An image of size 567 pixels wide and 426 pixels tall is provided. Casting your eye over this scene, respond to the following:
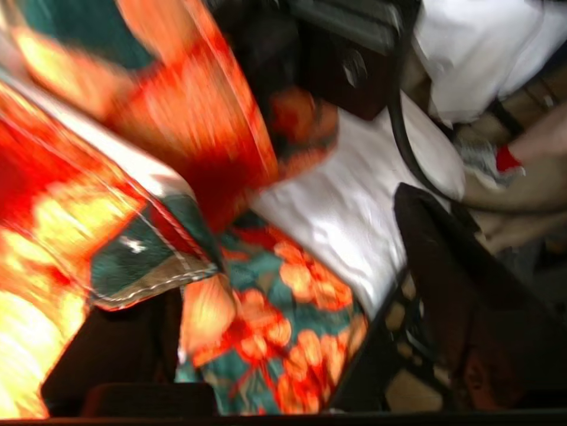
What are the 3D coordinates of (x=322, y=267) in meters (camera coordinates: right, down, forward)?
(0.044, 0.065, 0.464)

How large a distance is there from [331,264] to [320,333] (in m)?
0.087

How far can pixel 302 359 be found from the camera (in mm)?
417

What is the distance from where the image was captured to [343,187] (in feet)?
1.691

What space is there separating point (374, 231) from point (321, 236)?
8.7cm

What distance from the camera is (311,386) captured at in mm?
413

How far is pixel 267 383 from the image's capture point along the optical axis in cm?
39.5

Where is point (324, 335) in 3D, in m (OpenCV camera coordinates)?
(0.045, 0.137, 0.435)

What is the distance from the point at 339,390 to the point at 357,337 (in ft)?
0.207

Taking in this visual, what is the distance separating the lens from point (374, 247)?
519mm

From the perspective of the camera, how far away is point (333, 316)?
44.5 centimetres

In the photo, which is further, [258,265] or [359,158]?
[359,158]

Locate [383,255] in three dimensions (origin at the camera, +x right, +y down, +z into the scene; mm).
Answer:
(130, 56, 517)

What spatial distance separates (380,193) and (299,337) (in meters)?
0.237

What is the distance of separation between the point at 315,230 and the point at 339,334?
0.416ft

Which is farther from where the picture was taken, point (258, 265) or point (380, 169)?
point (380, 169)

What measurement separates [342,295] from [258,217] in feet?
0.448

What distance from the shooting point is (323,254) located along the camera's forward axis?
0.479 meters

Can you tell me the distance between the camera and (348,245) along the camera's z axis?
1.642ft

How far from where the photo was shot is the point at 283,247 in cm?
45.0
